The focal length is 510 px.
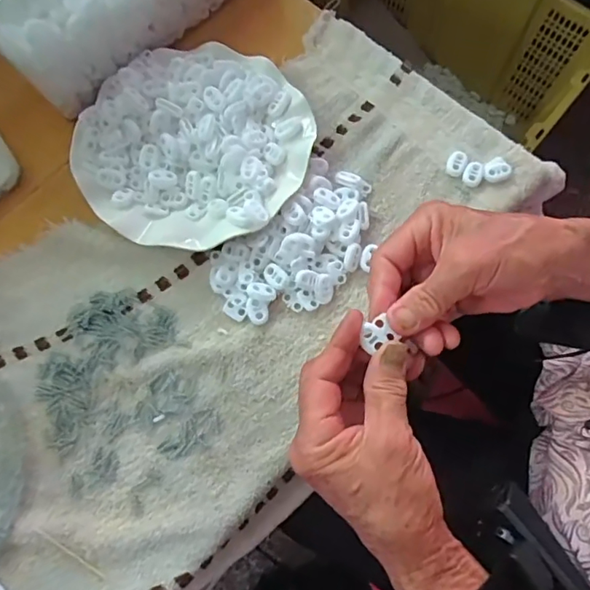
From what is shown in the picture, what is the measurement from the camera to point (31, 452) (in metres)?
0.353

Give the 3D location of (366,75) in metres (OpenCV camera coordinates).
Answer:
(0.063, -0.194, 0.448)

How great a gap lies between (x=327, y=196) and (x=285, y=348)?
122 mm

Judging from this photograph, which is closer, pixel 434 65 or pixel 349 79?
pixel 349 79

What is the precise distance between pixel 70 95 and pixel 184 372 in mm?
246

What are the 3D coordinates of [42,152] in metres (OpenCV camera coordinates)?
(-0.213, -0.120, 0.427)

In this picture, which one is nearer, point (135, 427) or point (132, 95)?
point (135, 427)

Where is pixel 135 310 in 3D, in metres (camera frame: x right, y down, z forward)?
(-0.122, 0.012, 0.386)

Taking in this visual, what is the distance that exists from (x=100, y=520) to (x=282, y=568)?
529 millimetres

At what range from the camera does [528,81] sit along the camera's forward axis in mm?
921

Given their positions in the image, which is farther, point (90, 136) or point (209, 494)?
point (90, 136)

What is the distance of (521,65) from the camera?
2.972 feet

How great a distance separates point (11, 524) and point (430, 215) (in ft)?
1.114

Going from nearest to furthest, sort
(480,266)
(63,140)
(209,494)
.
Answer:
(480,266)
(209,494)
(63,140)

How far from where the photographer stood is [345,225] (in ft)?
1.272

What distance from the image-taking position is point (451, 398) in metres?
0.525

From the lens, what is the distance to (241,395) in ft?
1.204

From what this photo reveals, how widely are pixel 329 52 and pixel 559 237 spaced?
26.7 centimetres

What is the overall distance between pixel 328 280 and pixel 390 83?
193 mm

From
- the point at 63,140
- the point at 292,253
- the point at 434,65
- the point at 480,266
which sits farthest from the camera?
the point at 434,65

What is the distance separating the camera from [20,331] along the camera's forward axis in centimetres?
38.2

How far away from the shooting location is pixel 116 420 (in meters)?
0.363

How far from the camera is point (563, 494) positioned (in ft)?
1.113
